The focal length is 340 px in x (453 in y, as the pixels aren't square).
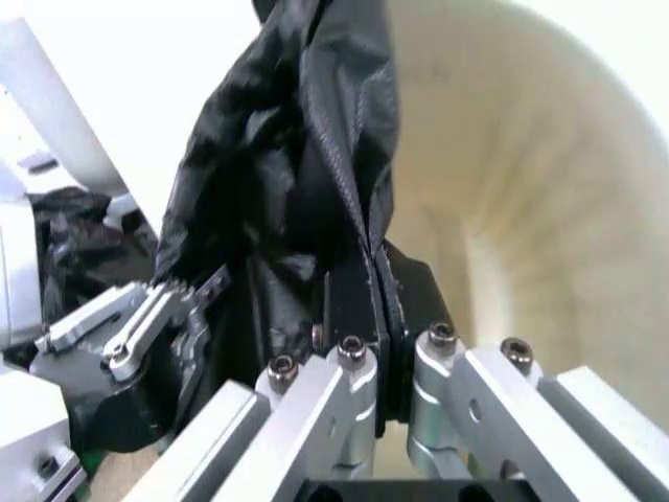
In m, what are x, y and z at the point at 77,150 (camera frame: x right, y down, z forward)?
(-0.690, -0.210, 0.919)

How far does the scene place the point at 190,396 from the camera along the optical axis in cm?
15.8

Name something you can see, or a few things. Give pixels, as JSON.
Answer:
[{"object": "garbage bag", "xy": [293, 166]}, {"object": "trash bin", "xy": [523, 209]}]

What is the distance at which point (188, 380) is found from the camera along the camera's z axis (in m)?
0.16

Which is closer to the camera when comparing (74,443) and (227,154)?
(74,443)

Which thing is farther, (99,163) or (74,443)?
(99,163)

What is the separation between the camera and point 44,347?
134 mm

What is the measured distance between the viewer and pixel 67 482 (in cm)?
11.8

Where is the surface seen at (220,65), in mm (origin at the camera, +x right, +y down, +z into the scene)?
(-168, -214, 515)

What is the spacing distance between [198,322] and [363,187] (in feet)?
0.34

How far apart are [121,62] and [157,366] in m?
0.56

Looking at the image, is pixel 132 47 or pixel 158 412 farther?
pixel 132 47

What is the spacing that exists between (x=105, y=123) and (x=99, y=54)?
10.8 centimetres

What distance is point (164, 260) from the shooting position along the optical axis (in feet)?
0.62

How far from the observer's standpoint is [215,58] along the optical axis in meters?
0.51

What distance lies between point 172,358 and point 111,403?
0.105ft

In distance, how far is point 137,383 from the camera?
13.0 centimetres

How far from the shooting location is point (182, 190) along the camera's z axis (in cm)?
18.3
